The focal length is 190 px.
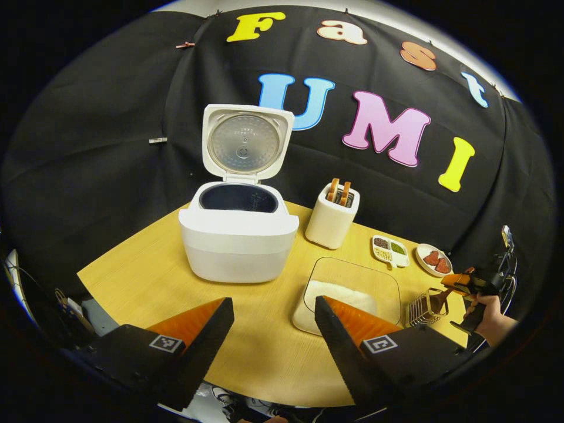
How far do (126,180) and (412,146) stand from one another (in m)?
1.319

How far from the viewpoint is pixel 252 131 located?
0.454 meters

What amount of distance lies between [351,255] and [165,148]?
3.408ft

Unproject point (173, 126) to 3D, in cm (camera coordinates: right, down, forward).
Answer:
(-56.0, -51.4, 76.5)

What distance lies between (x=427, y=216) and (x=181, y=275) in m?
1.024

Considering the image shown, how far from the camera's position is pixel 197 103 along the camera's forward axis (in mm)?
716

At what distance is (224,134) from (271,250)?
1.177 ft

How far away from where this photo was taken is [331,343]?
94 mm

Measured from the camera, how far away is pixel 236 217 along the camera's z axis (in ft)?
1.044

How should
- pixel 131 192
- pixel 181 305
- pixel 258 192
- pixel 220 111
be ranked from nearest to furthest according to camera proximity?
pixel 181 305, pixel 220 111, pixel 258 192, pixel 131 192

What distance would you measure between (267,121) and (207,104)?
0.523 m

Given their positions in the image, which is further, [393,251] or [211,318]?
[393,251]

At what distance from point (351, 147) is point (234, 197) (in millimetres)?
521

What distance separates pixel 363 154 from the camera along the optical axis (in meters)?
0.693

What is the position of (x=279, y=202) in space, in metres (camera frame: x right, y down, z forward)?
(-0.005, -0.024, 0.473)

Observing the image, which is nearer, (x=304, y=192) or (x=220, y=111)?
(x=220, y=111)

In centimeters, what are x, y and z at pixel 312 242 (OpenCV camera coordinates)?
(9.9, 11.3, 59.5)

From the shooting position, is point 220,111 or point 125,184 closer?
point 220,111

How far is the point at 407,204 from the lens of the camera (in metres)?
0.725

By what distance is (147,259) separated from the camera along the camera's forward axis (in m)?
0.384

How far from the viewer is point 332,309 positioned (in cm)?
11.9

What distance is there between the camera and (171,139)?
0.800m

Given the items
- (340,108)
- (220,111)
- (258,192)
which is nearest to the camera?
(220,111)
